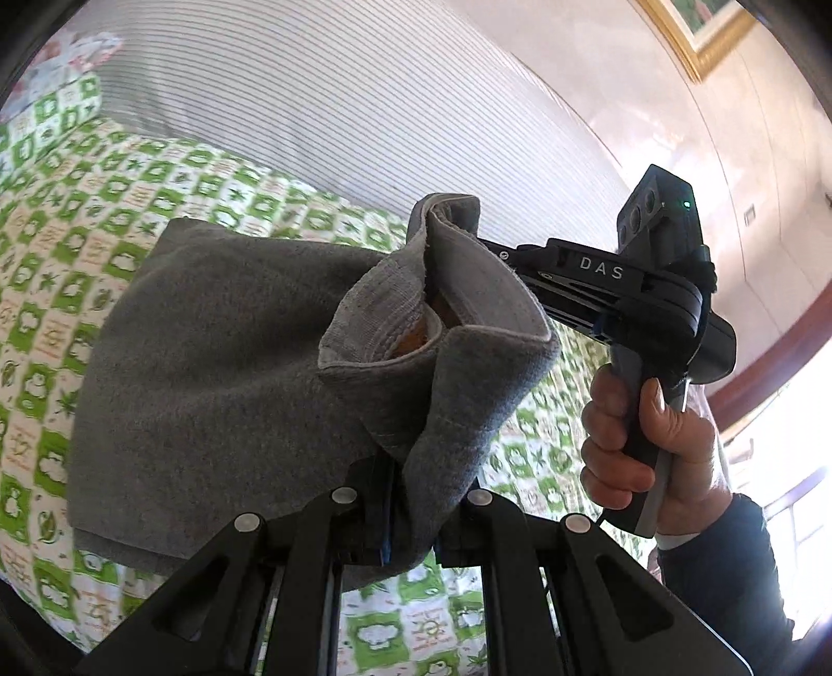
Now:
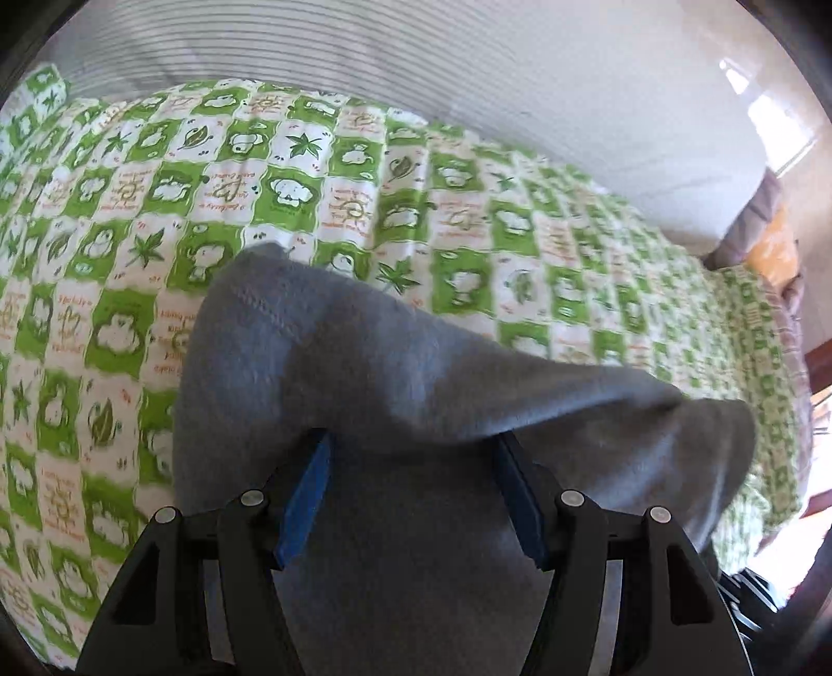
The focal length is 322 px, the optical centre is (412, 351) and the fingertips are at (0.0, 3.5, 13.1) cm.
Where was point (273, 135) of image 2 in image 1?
[222, 186]
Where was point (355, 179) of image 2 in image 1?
[260, 218]
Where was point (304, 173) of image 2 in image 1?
[234, 211]
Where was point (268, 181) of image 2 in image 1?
[215, 211]
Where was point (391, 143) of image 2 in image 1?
[287, 201]
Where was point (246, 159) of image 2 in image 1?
[206, 197]
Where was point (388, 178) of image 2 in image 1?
[279, 221]
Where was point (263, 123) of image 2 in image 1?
[219, 178]
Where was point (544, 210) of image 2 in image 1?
[375, 245]
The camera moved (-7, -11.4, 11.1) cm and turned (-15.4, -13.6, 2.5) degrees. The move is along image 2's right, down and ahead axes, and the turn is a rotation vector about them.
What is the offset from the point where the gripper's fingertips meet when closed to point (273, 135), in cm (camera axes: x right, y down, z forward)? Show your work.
Same point in image 1: (222, 186)
Lens distortion: too large to triangulate
Depth by eye ≈ 15.7 cm
Right of the camera ≈ -8.9 cm
Down from the camera ≈ -13.8 cm
From the fingertips = (right, down, depth) − fingertips = (-8.9, -13.8, 15.7) − (0.0, 3.5, 13.1) = (-8.9, -17.3, 2.6) cm
Between the fingers? no
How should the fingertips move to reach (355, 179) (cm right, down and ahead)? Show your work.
Same point in image 1: (260, 218)
Lens distortion: too large to triangulate
Depth by eye ≈ 17.7 cm
Right of the camera ≈ -3.5 cm
Down from the camera ≈ -10.7 cm
From the fingertips = (right, down, depth) − fingertips = (-3.5, -10.7, 17.7) − (0.0, 3.5, 13.1) = (-3.5, -14.2, 4.6) cm
Between the fingers? no
